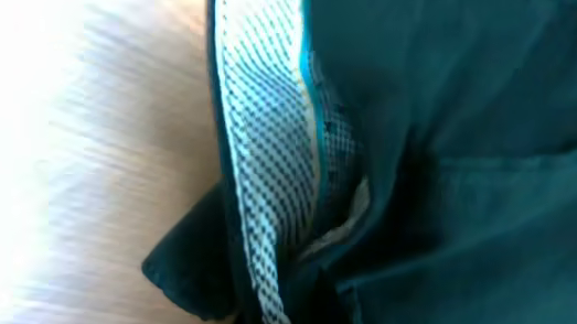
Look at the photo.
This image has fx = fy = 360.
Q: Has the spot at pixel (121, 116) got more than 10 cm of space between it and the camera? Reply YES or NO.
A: NO.
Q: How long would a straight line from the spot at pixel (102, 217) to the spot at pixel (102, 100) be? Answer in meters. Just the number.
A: 0.028
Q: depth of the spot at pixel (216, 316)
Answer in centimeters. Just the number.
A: 9.8
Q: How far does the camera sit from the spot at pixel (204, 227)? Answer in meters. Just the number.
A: 0.091
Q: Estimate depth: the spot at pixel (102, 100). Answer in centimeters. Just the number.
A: 8.1
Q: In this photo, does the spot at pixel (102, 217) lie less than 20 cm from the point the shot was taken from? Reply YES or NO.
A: YES.
